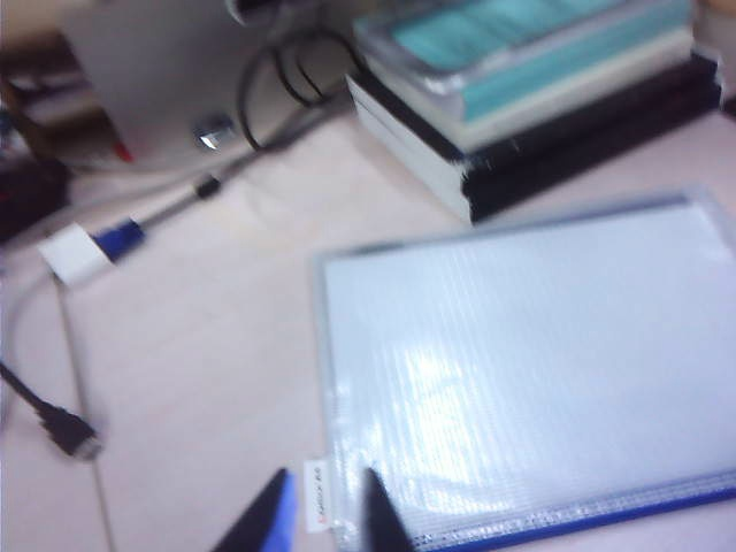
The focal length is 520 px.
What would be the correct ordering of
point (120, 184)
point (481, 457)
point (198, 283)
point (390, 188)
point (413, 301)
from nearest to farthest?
point (481, 457) → point (413, 301) → point (198, 283) → point (390, 188) → point (120, 184)

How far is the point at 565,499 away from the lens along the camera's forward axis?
288 mm

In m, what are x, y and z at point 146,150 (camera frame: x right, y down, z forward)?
(-0.241, -0.133, 0.547)

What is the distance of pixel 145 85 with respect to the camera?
19.78 inches

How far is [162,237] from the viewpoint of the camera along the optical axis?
47.7 cm

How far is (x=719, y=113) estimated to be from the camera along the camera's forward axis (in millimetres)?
510

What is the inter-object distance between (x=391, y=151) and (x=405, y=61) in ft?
0.325

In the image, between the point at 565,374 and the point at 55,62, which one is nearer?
the point at 565,374

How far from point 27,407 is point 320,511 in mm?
229

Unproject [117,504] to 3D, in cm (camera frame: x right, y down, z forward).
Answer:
(-15.6, 13.6, 31.5)

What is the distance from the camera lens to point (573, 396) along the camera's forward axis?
328 millimetres

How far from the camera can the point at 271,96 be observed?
1.824 feet

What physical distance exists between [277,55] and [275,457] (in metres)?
0.387

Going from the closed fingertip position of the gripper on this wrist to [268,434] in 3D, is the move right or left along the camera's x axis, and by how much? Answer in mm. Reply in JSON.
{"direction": "left", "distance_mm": 61}

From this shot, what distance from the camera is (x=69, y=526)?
0.309m

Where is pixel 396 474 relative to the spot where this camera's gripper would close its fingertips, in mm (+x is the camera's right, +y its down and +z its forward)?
(20, 78, 213)

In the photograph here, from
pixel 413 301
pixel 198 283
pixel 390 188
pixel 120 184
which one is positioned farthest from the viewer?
pixel 120 184

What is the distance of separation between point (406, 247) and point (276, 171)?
0.577ft

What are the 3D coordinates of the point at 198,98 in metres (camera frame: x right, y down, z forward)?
(-0.183, -0.183, 0.535)

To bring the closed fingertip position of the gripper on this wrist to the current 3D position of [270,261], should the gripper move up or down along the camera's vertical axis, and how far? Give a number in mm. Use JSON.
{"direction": "up", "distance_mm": 51}

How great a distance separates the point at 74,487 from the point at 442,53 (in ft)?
1.382

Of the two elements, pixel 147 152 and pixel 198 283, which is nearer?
pixel 198 283

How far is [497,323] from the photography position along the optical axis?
0.372 m

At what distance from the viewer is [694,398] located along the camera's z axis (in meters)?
0.319

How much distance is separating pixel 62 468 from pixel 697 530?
0.373m

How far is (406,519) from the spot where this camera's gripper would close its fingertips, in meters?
0.220

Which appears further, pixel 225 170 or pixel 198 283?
pixel 225 170
